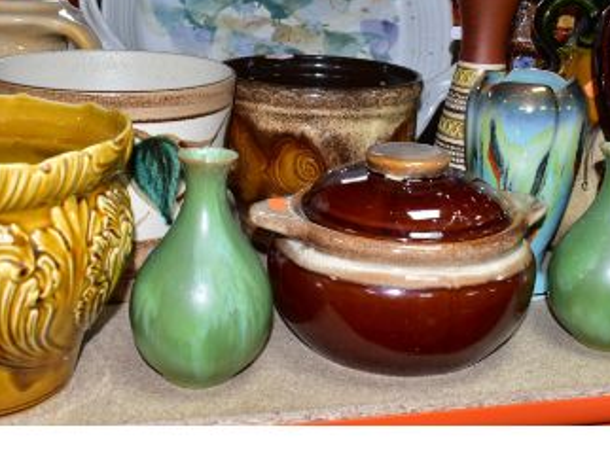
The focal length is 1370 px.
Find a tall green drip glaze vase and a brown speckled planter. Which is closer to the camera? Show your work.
Tall green drip glaze vase: at (201, 284), depth ≈ 103.3 cm
Brown speckled planter: at (313, 118), depth ≈ 120.0 cm
Depths: 103.3 < 120.0
Answer: tall green drip glaze vase
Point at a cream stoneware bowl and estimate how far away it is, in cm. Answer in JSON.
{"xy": [133, 93], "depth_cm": 111.4}
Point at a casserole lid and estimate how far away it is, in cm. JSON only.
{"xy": [406, 197], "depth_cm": 107.0}
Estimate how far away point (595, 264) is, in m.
1.12
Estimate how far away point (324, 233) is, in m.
1.06
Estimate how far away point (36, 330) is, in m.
0.98
